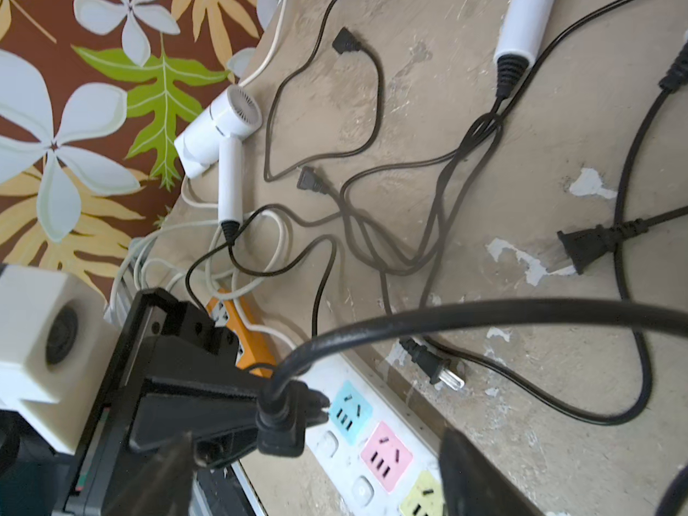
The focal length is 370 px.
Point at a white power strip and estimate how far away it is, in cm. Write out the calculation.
Location: (376, 449)
Edge pixels: (342, 498), (435, 436)
Size in the image = √((435 − 342)² + (498 − 436)²) = 112 px
Physical size ≈ 8.6 cm
Distance from the camera = focal length × physical size ÷ size in the image = 370 × 8.6 ÷ 112 = 28.4 cm
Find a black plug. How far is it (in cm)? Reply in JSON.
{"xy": [588, 243], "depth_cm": 24.5}
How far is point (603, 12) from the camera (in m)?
0.291
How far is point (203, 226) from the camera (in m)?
0.585
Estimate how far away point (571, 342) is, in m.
0.247
